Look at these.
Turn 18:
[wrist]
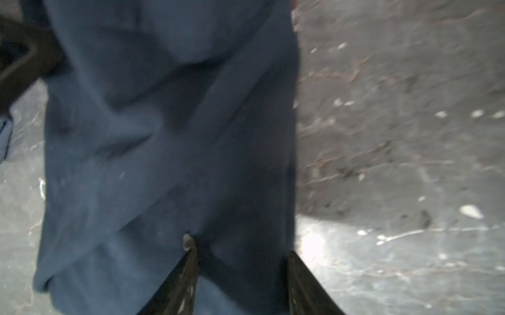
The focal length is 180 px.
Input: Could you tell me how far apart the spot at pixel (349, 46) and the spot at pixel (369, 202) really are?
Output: approximately 8.3 cm
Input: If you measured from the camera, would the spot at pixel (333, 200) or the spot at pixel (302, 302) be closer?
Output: the spot at pixel (302, 302)
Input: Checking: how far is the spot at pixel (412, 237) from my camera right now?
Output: approximately 10.1 cm
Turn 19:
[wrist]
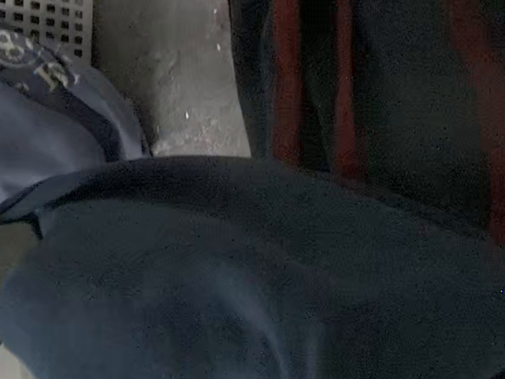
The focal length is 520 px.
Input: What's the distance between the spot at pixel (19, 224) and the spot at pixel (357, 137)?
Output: approximately 15.9 cm
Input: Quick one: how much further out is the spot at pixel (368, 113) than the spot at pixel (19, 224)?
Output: approximately 4.9 cm
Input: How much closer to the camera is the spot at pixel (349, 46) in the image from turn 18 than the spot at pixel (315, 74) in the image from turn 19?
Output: 19.5 cm
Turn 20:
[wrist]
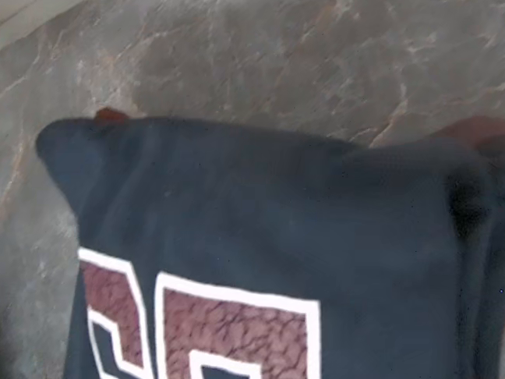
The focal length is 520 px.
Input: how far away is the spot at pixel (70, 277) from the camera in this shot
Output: approximately 34.0 cm
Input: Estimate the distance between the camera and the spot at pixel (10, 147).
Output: approximately 38.2 cm
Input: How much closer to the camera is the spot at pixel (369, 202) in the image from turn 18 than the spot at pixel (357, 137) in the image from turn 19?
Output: 17.0 cm
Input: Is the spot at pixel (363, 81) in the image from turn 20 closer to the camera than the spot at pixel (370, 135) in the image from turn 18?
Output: no
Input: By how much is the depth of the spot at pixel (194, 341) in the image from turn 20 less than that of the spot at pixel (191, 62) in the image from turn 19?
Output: 19.3 cm
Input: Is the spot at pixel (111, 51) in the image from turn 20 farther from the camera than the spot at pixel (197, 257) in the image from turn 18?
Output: yes
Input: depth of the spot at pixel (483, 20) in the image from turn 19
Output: approximately 22.2 cm
